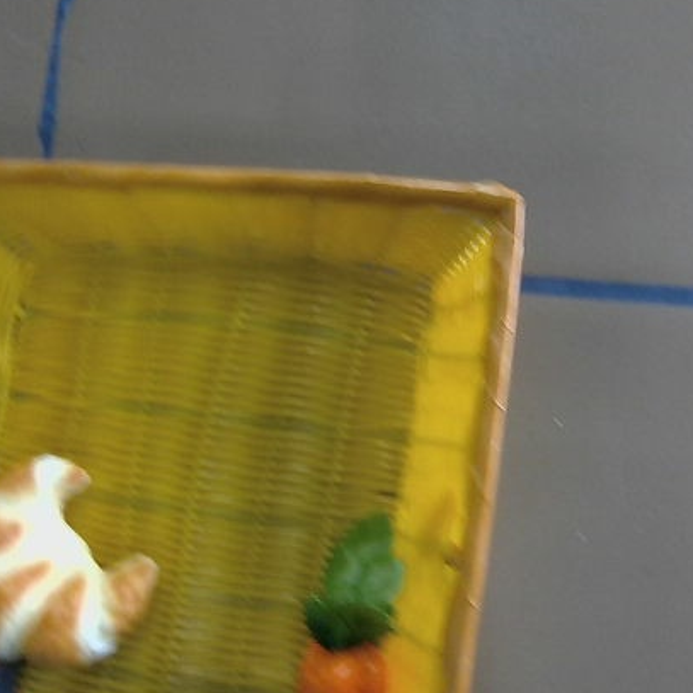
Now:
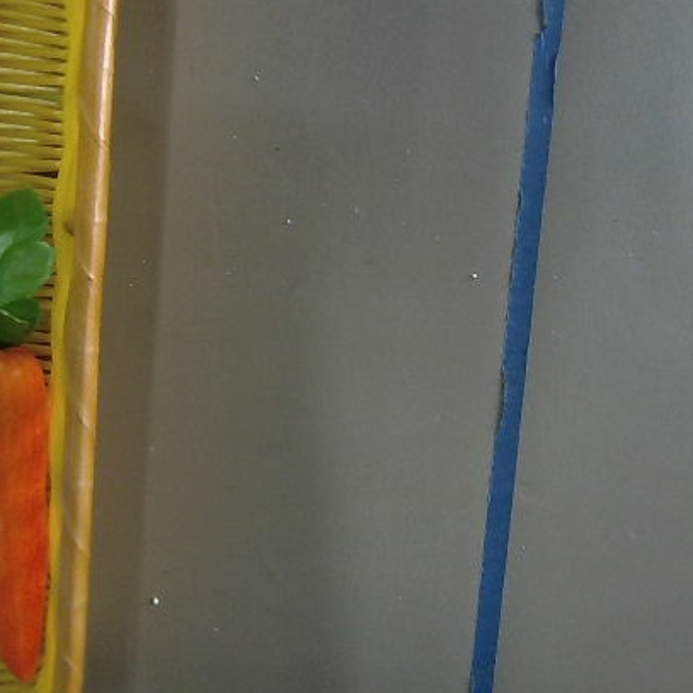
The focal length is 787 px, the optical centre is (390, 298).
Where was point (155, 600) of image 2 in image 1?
out of view
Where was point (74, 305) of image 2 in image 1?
[455, 624]
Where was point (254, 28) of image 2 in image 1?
[559, 383]
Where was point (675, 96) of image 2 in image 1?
out of view
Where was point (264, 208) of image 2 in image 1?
[563, 524]
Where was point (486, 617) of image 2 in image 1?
out of view
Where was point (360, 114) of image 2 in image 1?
[642, 452]
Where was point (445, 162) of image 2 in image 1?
out of view
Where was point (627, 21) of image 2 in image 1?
out of view
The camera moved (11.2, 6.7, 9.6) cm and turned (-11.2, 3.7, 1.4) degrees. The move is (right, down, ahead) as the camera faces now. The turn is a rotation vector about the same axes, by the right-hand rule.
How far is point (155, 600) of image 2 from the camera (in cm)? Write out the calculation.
In image 1: out of view, so can't triangulate
Estimated depth: about 33.5 cm
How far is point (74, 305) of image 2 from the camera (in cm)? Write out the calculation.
In image 1: (455, 624)
Lens distortion: small
Corrected for the turn = (455, 624) rotated by (11.2, -3.7, -1.4) degrees = (407, 454)
Parallax in x = 407 - 74 = 333 px
Pixels from centre = 407 - 390 = 17 px
Depth = (focal length * move right - pixels from centre * move ahead) / parallax = (787 * 11.2 - 17 * 9.6) / 333 = (8814.4 - 163.2) / 333 = 8651.2 / 333 = 26.0 cm
